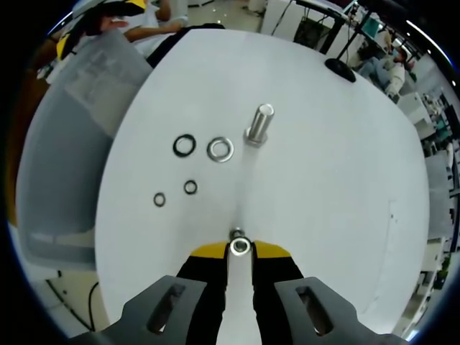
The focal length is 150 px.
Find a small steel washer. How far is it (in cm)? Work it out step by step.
Pixel: (218, 140)
Opposite edges: (207, 149), (233, 149)
Span in the image = 233 - 207 = 26 px
Real span ≈ 3.6 cm
Depth = focal length * real span / span in the image = 150 * 3.6 / 26 = 20.8 cm
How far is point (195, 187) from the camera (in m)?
0.188
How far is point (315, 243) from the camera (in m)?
0.180
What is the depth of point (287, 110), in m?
0.227
